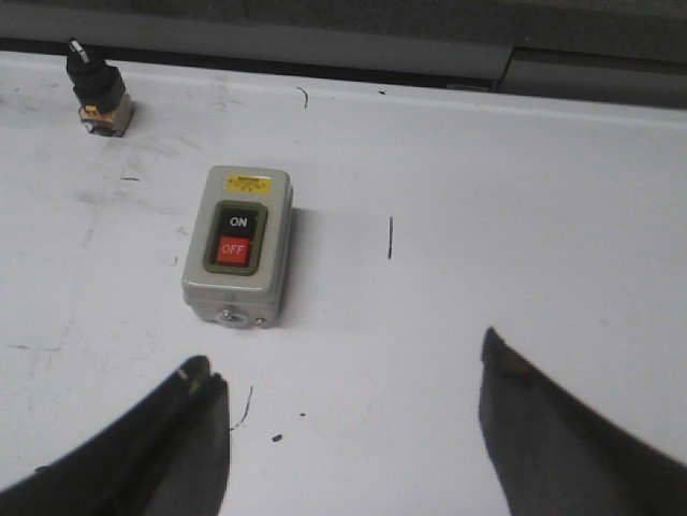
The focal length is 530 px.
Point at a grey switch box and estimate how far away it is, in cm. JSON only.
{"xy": [232, 282], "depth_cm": 31.3}
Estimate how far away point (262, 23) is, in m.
0.436
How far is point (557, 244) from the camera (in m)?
0.396
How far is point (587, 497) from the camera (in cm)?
6.9
